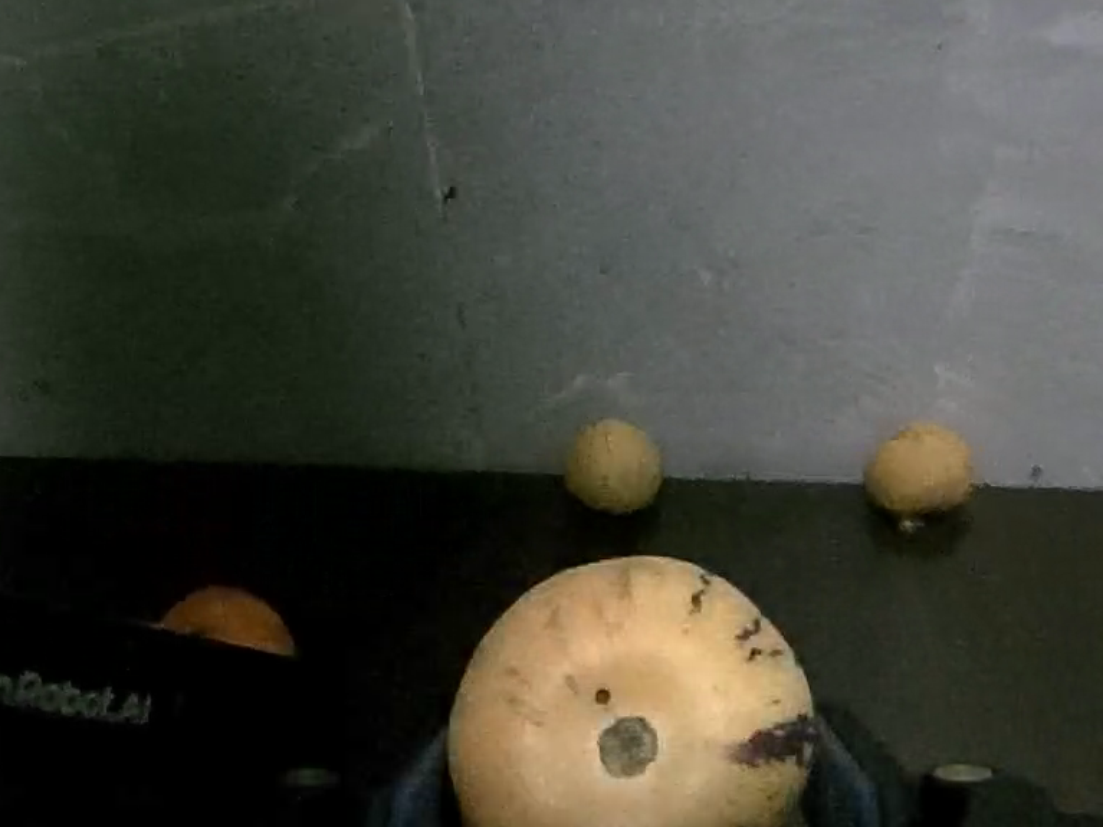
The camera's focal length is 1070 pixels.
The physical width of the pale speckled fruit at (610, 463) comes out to 2.6 cm.
